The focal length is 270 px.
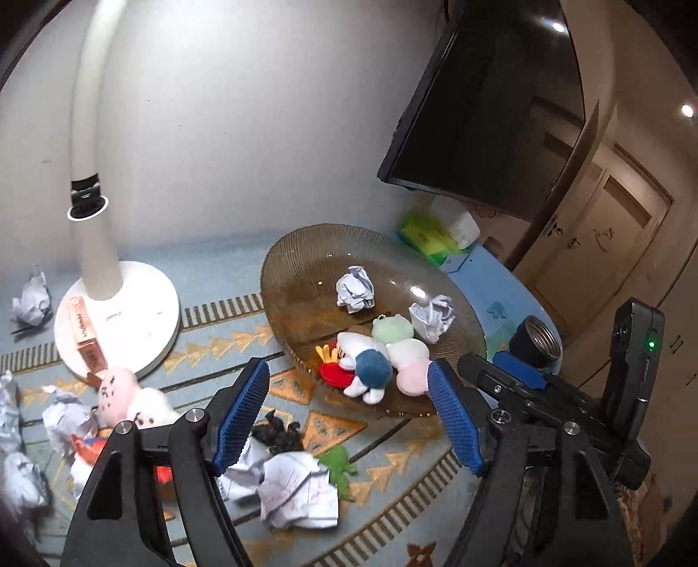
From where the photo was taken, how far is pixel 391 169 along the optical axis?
0.291m

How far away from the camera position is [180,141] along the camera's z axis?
0.710ft

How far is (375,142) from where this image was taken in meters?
0.375

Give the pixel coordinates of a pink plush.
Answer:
(116, 393)

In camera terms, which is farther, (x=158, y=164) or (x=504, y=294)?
(x=504, y=294)

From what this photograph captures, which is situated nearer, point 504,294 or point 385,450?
point 385,450

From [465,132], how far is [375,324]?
0.965 ft

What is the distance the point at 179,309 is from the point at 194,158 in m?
0.172

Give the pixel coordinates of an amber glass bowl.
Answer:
(297, 279)

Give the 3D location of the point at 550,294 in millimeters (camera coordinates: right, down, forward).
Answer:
(2691, 50, 2777)

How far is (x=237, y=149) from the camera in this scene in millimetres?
267

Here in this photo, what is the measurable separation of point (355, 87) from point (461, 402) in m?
0.371

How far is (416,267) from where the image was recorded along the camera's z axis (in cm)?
38.4

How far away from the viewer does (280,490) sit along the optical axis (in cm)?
13.0

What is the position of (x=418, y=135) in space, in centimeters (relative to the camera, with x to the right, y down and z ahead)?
(8.5, -18.2, 27.0)

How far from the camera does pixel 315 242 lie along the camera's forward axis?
331 mm

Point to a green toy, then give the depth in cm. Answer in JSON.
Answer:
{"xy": [338, 465], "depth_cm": 19.0}

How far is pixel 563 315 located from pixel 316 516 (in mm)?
3817

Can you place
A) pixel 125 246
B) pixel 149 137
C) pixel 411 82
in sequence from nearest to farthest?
pixel 149 137
pixel 125 246
pixel 411 82

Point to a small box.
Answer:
(85,336)

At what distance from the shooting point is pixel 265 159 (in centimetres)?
30.0
